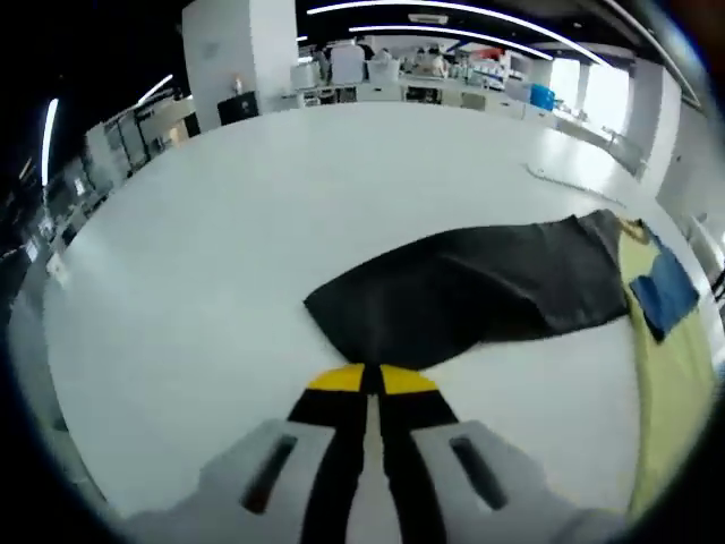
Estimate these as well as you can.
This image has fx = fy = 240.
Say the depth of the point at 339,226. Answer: 9.0 in or so.
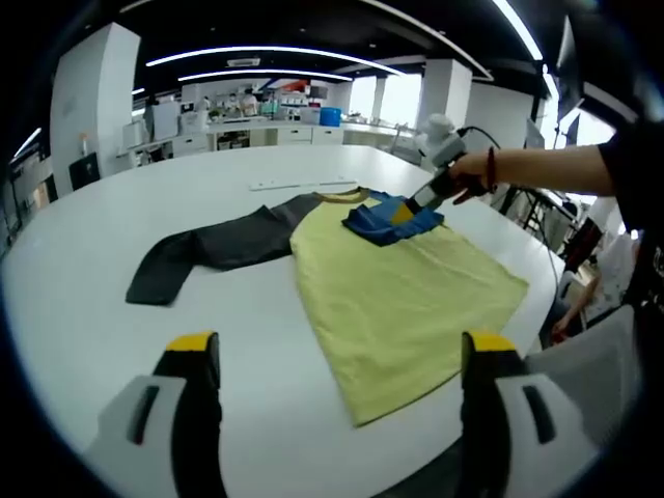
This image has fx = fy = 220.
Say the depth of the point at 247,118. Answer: 161.2 in or so.
